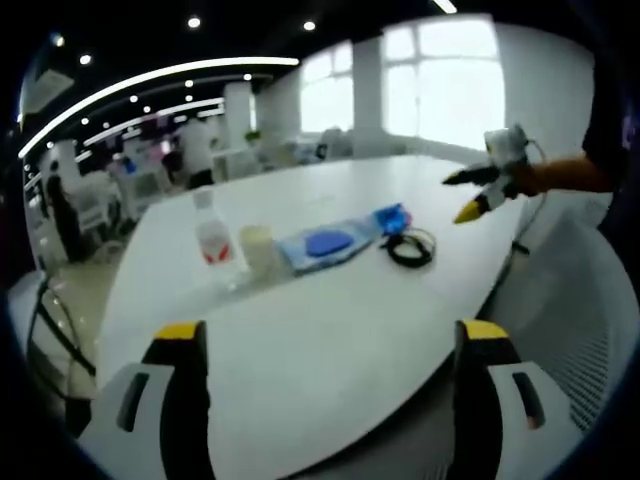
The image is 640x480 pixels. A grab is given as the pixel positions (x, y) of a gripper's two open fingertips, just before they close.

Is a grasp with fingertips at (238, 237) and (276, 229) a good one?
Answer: No

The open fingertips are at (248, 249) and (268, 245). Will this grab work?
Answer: No

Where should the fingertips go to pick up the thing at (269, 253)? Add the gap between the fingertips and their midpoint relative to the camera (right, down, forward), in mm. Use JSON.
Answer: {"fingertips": [[237, 251], [279, 243]], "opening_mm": 80, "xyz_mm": [-126, 24, 368]}

